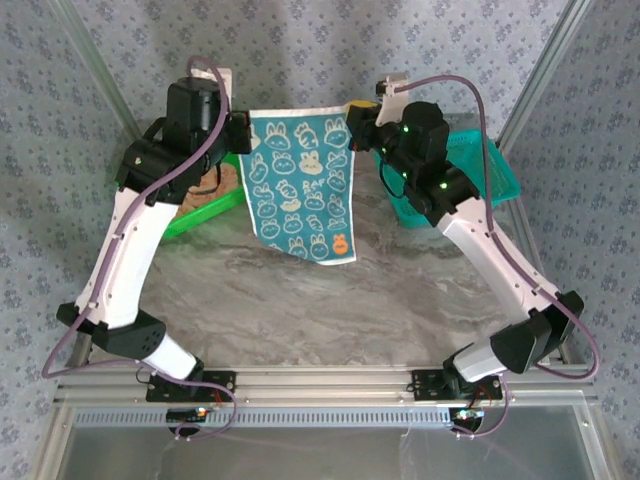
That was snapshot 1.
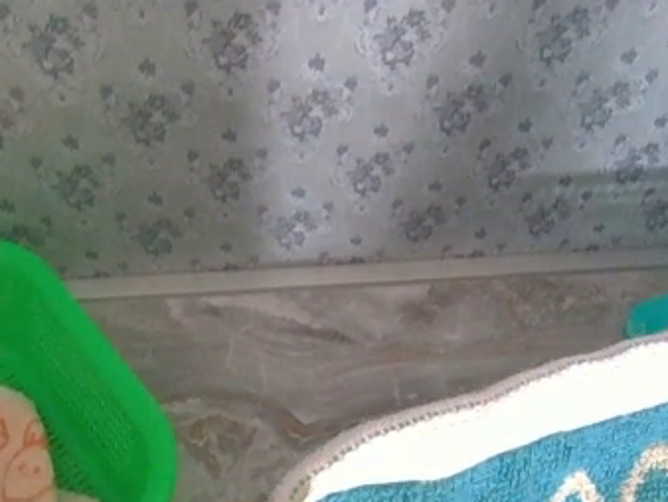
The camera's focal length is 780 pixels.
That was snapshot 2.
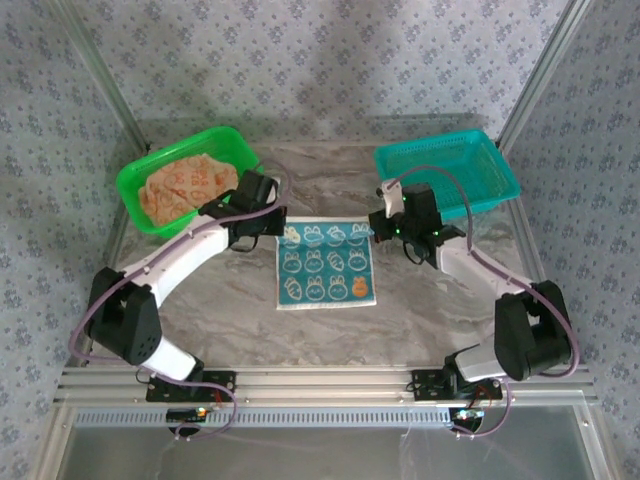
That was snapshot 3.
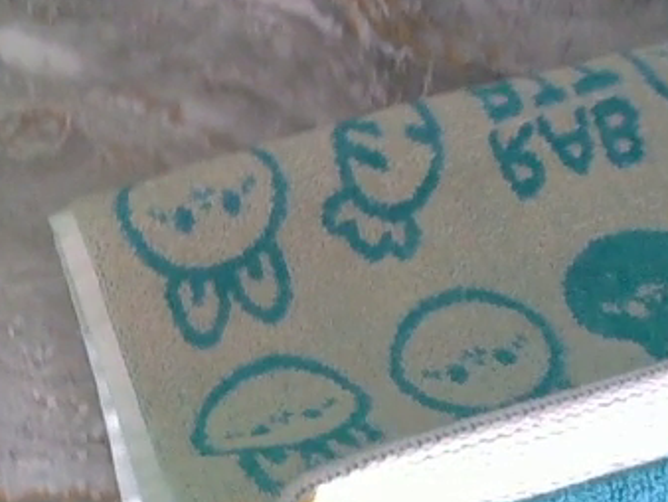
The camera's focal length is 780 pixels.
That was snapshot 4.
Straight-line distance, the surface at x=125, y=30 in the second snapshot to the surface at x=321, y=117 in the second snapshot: 0.157m.
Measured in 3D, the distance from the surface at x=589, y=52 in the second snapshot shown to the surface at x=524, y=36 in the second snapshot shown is 0.057m.
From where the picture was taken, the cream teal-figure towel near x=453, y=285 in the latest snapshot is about 0.242m away.
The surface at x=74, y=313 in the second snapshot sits 0.515m from the camera.
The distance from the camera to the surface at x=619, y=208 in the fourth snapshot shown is 0.259m.
